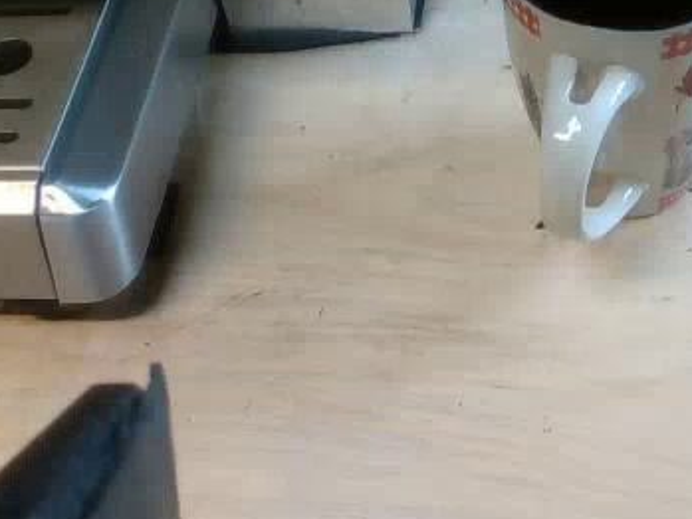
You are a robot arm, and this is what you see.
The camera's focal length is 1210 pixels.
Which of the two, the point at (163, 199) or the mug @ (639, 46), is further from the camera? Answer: The point at (163, 199)
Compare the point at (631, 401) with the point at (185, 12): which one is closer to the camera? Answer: The point at (631, 401)
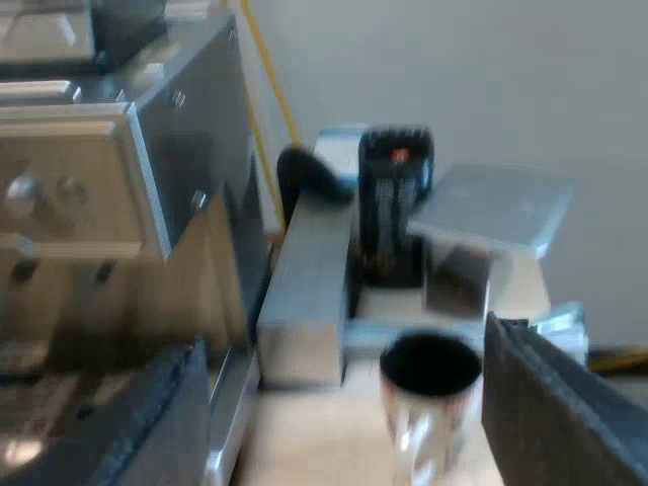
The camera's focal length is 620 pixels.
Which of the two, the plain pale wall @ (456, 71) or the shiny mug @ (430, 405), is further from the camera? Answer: The plain pale wall
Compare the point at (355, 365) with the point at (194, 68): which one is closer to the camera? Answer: The point at (194, 68)
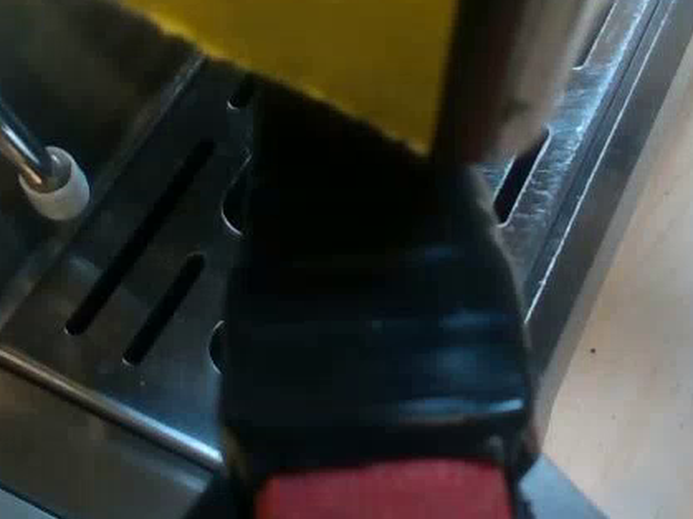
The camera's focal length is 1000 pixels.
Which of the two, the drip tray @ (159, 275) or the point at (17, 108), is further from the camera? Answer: The drip tray @ (159, 275)
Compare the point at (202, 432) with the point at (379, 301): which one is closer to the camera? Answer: The point at (379, 301)
